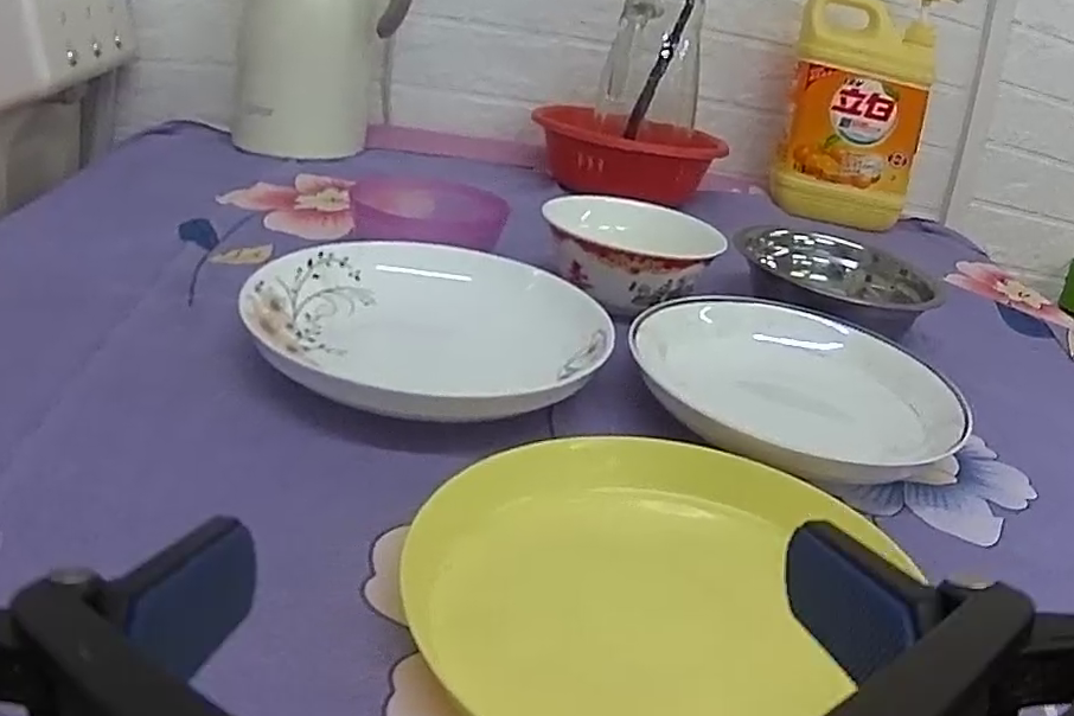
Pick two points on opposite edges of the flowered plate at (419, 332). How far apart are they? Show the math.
Actual size ≈ 17.5 cm
Edge pixels: (242, 319), (611, 345)
Apparent size = √((611 − 242)² + (345 − 319)²) = 370 px
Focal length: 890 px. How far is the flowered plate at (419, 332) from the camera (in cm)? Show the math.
Depth = focal length × actual size / apparent size = 890 × 17.5 / 370 = 42.1 cm
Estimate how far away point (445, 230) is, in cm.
50.7
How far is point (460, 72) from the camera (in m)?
0.899
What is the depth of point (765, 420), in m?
0.420
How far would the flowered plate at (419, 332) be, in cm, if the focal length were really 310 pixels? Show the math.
Depth = focal length × actual size / apparent size = 310 × 17.5 / 370 = 14.7 cm
